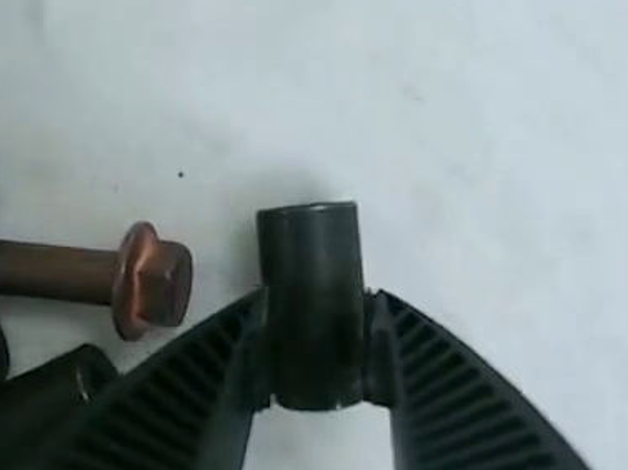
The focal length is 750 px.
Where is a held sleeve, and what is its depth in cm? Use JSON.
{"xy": [310, 247], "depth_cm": 12.6}
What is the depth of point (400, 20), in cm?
14.2
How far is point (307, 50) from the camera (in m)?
0.141
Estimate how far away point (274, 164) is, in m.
0.142
